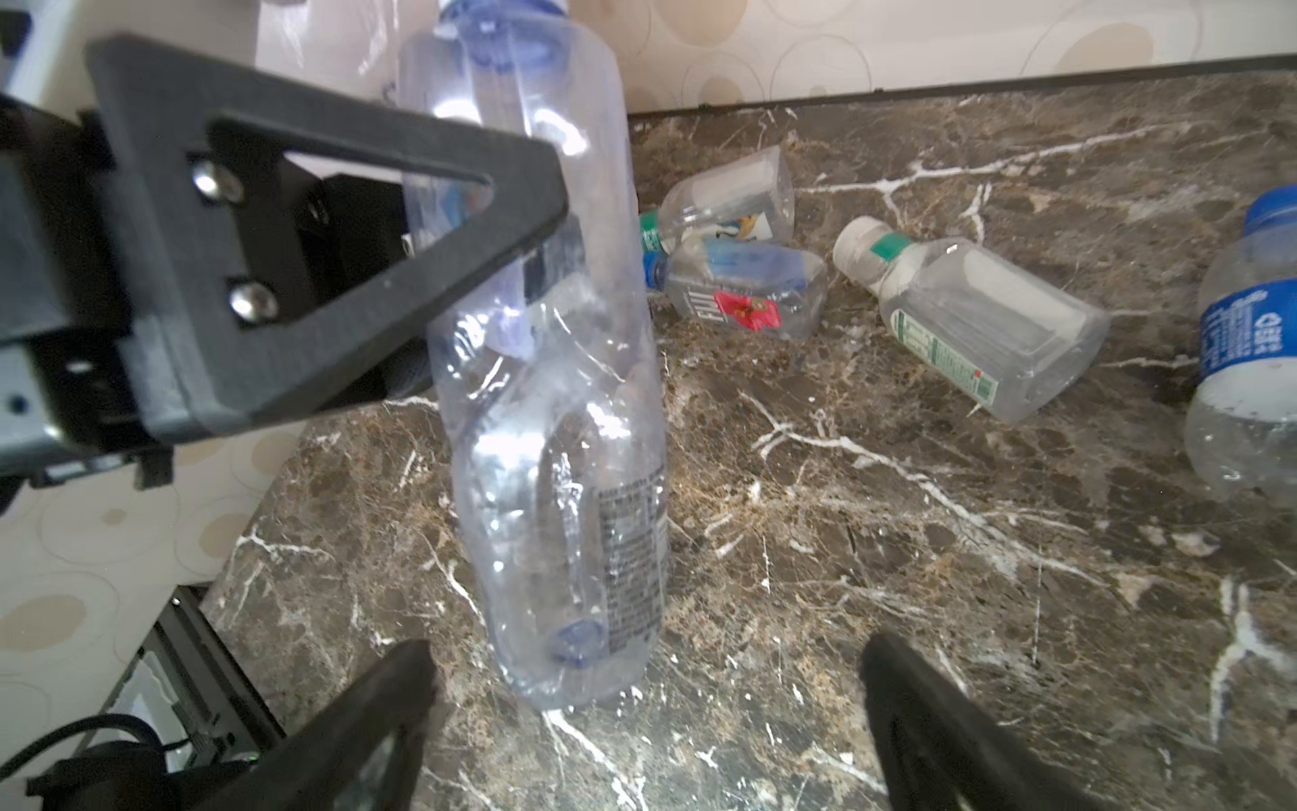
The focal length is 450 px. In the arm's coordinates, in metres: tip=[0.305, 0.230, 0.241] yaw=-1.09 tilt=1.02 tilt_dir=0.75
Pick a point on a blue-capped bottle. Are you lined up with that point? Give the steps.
Blue-capped bottle: at (542, 353)
Going straight down, the gripper lands at: (792, 658)
Error right in the picture ≈ -0.017 m
Error up in the picture ≈ 0.063 m
Picture right, in the arm's axes = (cos(yaw), sin(yaw)) = (cos(-1.09), sin(-1.09)) = (0.462, -0.887)
Picture up, in the arm's axes = (-sin(yaw), cos(yaw)) = (0.887, 0.462)
Move = error right · picture right + error up · picture up = -0.017 · (0.462, -0.887) + 0.063 · (0.887, 0.462) = (0.048, 0.044) m
Target = tip + move = (0.305, 0.230) + (0.048, 0.044) = (0.353, 0.274) m
Distance to move = √(0.048² + 0.044²) = 0.065 m
Lined up (within 0.02 m)? 0.065 ≥ 0.02, so no
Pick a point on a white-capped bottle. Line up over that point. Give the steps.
White-capped bottle: at (1010, 336)
Going straight down, the gripper lands at: (792, 658)
Error right in the picture ≈ 0.144 m
Error up in the picture ≈ 0.140 m
Picture right, in the arm's axes = (cos(yaw), sin(yaw)) = (cos(-1.09), sin(-1.09)) = (0.462, -0.887)
Picture up, in the arm's axes = (-sin(yaw), cos(yaw)) = (0.887, 0.462)
Move = error right · picture right + error up · picture up = 0.144 · (0.462, -0.887) + 0.140 · (0.887, 0.462) = (0.191, -0.063) m
Target = tip + move = (0.305, 0.230) + (0.191, -0.063) = (0.496, 0.167) m
Distance to move = √(0.191² + (-0.063)²) = 0.201 m
Lined up before moving (within 0.02 m)? 0.201 ≥ 0.02, so no
